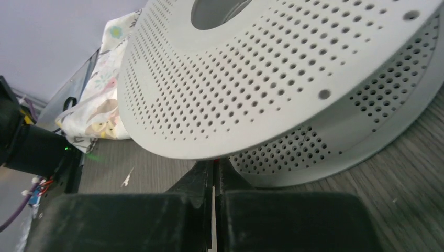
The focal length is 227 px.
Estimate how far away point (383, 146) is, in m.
0.11
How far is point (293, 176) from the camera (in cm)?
12.9
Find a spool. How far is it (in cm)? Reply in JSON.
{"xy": [251, 84], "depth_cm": 8.5}
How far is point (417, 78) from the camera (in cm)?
11.2
